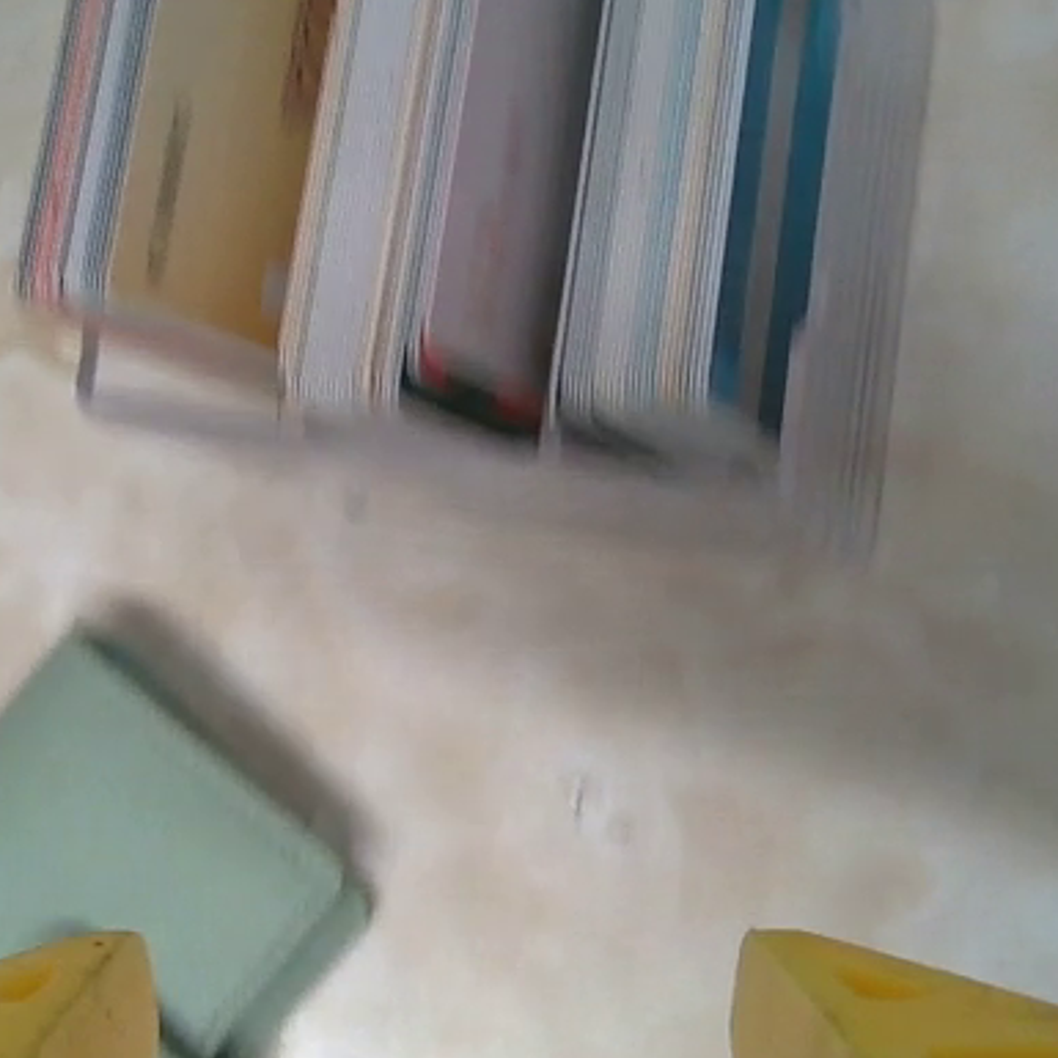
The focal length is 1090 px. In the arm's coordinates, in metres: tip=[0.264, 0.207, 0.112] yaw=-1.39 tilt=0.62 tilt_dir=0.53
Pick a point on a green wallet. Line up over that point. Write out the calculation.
Green wallet: at (92, 812)
Going straight down, the gripper lands at: (579, 846)
Offset right in the picture ≈ -0.088 m
Offset up in the picture ≈ 0.007 m
Picture right, in the arm's axes = (cos(yaw), sin(yaw)) = (cos(-1.39), sin(-1.39)) = (0.180, -0.984)
Picture up, in the arm's axes = (-sin(yaw), cos(yaw)) = (0.984, 0.180)
Move = offset right × picture right + offset up × picture up = -0.088 × (0.180, -0.984) + 0.007 × (0.984, 0.180) = (-0.009, 0.088) m
New position = tip + move = (0.264, 0.207) + (-0.009, 0.088) = (0.255, 0.295) m
Length of the move = √((-0.009)² + 0.088²) = 0.088 m
Already lined up (within 0.02 m)? 0.088 ≥ 0.02, so no
